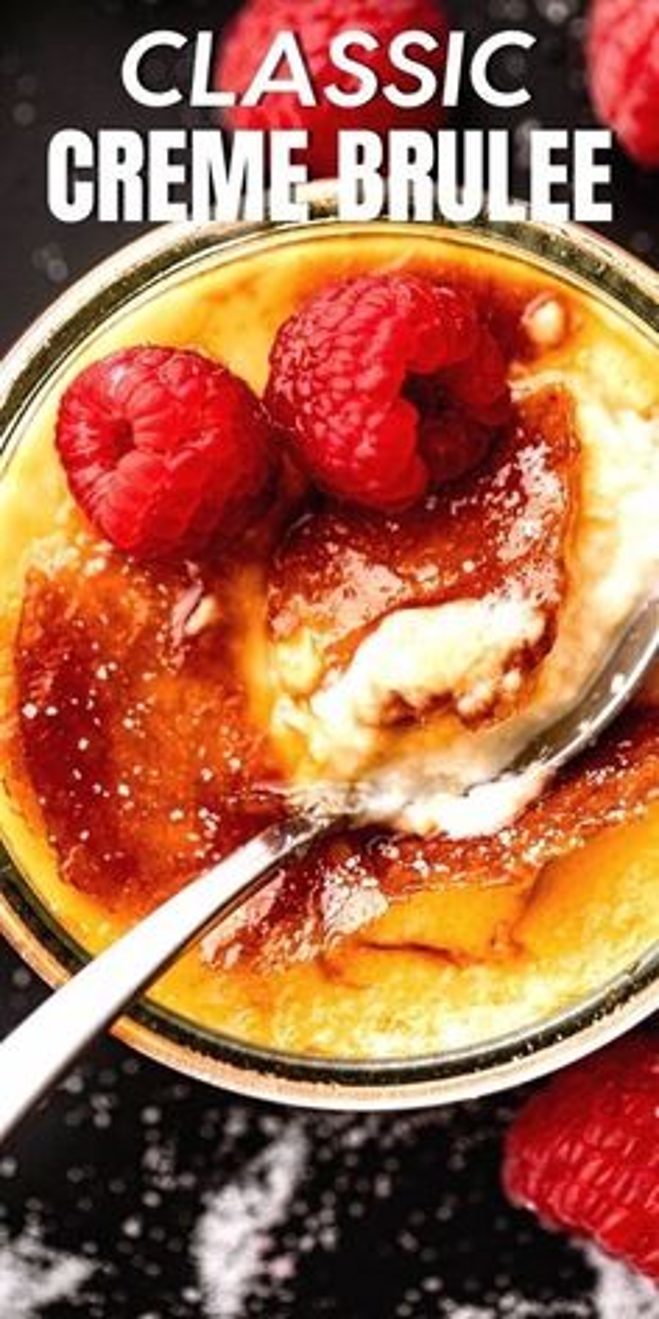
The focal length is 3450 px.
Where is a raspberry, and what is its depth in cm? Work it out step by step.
Position in the image: (386, 387)
Opposite edges: (269, 406), (504, 370)
Apparent size = √((504 - 269)² + (406 - 370)²) = 238 px
Real size ≈ 2.2 cm
Distance from the camera = focal length × real size / apparent size = 3450 × 2.2 / 238 = 31.9 cm
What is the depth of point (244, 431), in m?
0.324
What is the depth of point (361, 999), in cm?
33.5
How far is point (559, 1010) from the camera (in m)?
0.337
